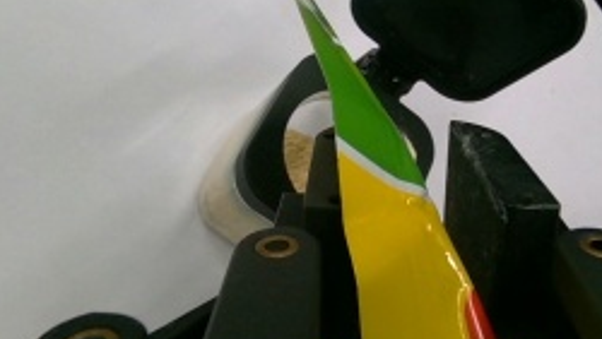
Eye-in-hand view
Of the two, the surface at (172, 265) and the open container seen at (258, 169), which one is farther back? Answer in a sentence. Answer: Of the two, the surface at (172, 265) and the open container seen at (258, 169), the farther is the surface at (172, 265).
